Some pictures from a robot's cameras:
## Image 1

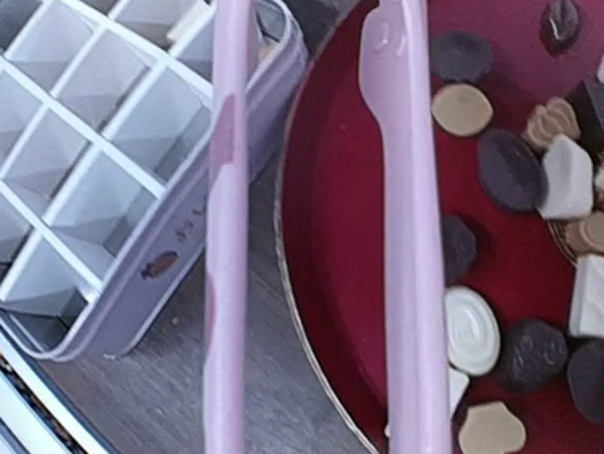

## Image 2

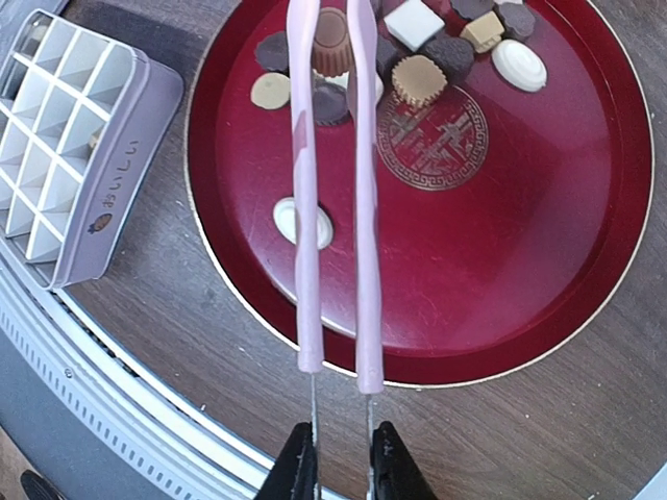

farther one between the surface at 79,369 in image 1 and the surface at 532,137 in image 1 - the surface at 79,369 in image 1
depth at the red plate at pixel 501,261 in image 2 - 0.21 meters
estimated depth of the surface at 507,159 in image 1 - 0.21 meters
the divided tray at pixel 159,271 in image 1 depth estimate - 0.23 meters
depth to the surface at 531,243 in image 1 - 0.22 meters
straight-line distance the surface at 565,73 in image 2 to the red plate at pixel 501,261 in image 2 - 0.14 meters
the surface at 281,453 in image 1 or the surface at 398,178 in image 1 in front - the surface at 398,178 in image 1
